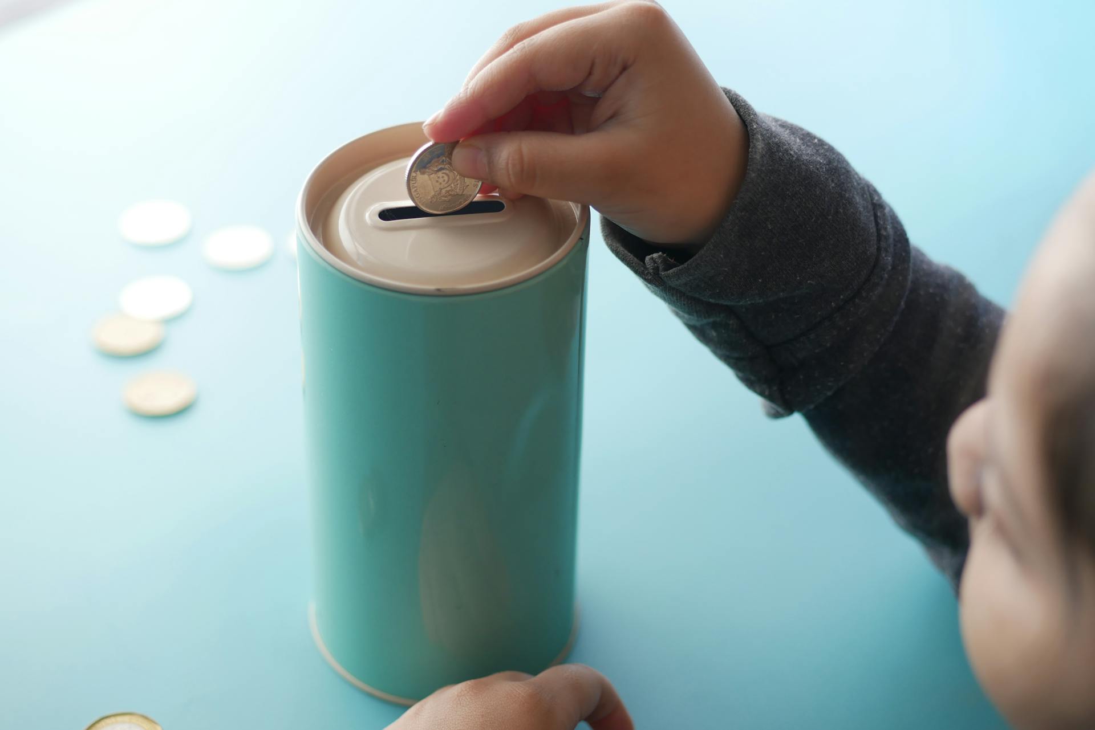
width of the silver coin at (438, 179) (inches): 1.0
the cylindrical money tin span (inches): 7.7
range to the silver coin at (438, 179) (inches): 21.8
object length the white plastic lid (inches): 3.6
